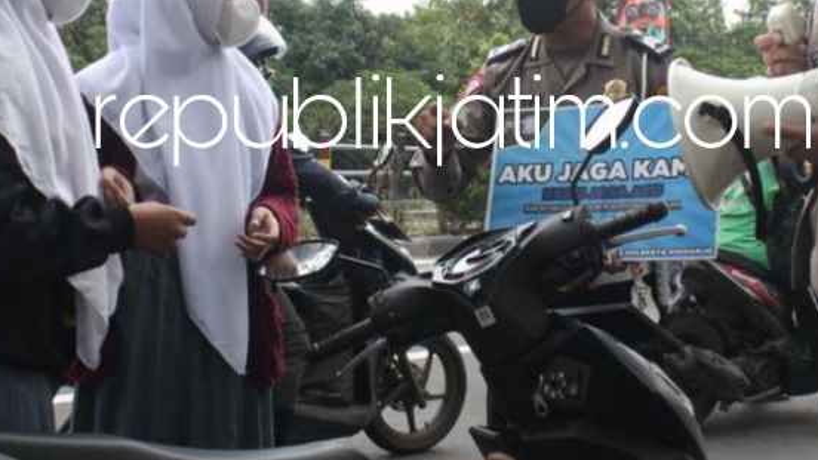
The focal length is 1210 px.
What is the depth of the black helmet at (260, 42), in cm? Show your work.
Endpoints: (278, 28), (252, 62)
True size ~ 16.6 cm
Size in pixels = sqrt((278 - 252)**2 + (62 - 28)**2) = 43 px
Distance = focal length * true size / size in pixels = 1210 * 16.6 / 43 = 467.1 cm
